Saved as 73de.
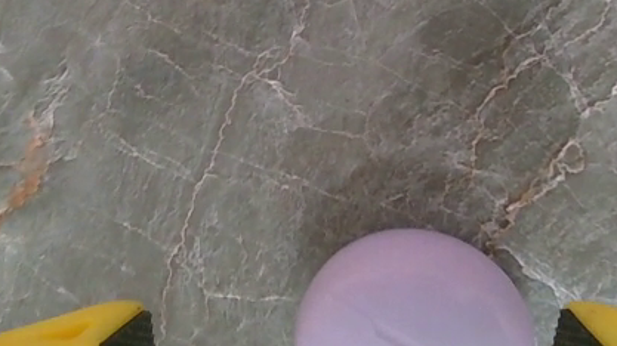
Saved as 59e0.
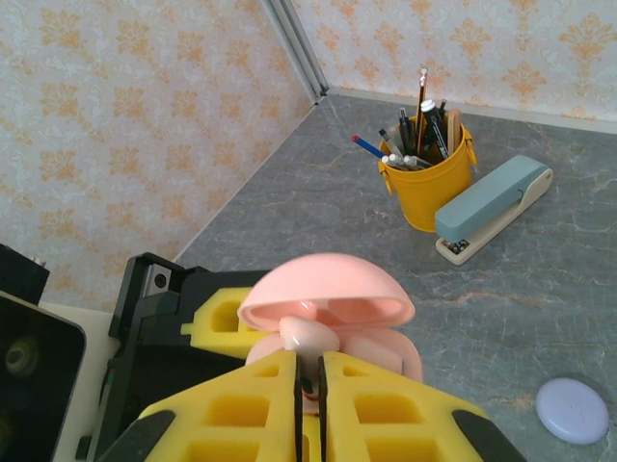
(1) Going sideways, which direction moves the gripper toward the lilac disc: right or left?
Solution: right
